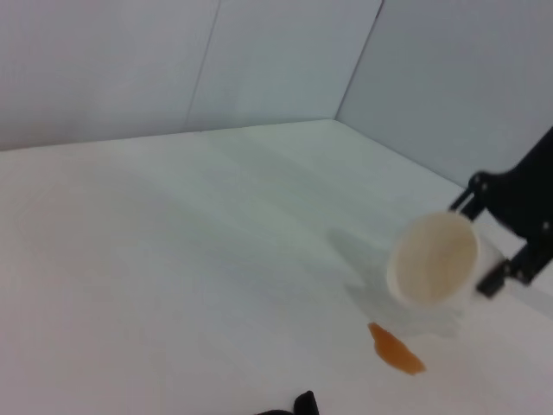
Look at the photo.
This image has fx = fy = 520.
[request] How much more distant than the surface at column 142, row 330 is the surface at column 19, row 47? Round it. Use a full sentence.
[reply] In this image, the surface at column 19, row 47 is behind the surface at column 142, row 330 by roughly 11 centimeters.
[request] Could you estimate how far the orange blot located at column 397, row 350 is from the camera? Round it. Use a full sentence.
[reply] The depth of the orange blot located at column 397, row 350 is 39 centimeters.
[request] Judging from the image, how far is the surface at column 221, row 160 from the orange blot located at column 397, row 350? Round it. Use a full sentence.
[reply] Measured point to point, the surface at column 221, row 160 and the orange blot located at column 397, row 350 are 29 centimeters apart.
